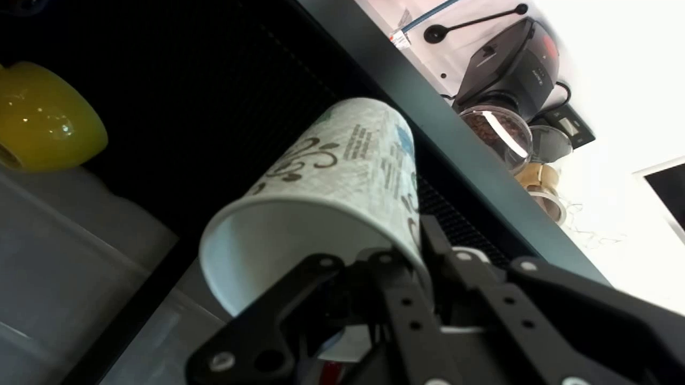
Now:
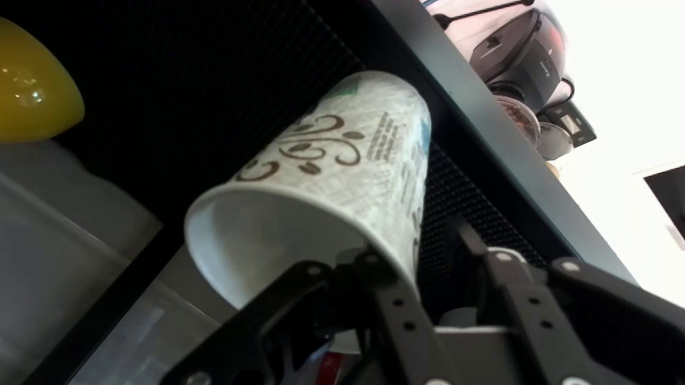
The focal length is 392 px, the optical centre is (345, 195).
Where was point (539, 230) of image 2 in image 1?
[505, 239]
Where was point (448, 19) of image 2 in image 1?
[445, 29]
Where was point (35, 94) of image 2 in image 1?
[65, 128]
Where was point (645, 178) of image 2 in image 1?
[645, 177]
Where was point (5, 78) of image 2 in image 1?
[40, 116]
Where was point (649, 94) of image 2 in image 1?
[645, 95]
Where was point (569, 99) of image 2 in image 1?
[566, 102]
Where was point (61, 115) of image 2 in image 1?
[87, 145]
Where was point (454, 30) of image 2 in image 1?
[451, 40]
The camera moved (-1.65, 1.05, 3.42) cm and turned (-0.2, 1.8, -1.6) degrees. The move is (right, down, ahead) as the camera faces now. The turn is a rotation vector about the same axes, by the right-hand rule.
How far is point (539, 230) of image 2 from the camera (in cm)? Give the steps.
Match in image 1: (505, 239)
Lens distortion: small
Corrected for the turn = (505, 239) rotated by (0.2, -1.8, 1.6) degrees = (490, 241)
Shift in x = 490 − 539 = -49 px
Pixels from centre = 490 − 345 = 145 px
Depth = (focal length × move right − pixels from centre × move ahead) / shift = (392 × (-1.65) − 145 × 3.42) / (-49) = (-646.8 − 495.9) / (-49) = -1142.7 / (-49) = 23.3 cm
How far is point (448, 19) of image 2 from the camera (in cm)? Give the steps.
Match in image 1: (445, 29)
Lens distortion: small
Corrected for the turn = (445, 29) rotated by (0.2, -1.8, 1.6) degrees = (437, 31)
Shift in y = 31 − 19 = 12 px
Pixels from centre = 31 − 195 = -164 px
Depth = (focal length × move down − pixels from centre × move ahead) / shift = (392 × 1.05 − (-164) × 3.42) / 12 = (411.6 − (-560.88)) / 12 = 972.48 / 12 = 81.0 cm
